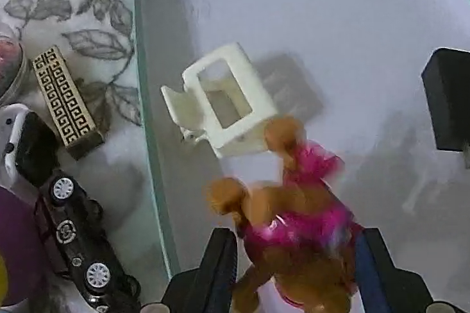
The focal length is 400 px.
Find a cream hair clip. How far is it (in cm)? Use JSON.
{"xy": [224, 102], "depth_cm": 18.2}
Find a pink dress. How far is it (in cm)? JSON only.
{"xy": [294, 237], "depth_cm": 11.3}
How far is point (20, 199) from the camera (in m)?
0.147
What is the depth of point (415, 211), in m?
0.187
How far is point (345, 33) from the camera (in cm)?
24.5
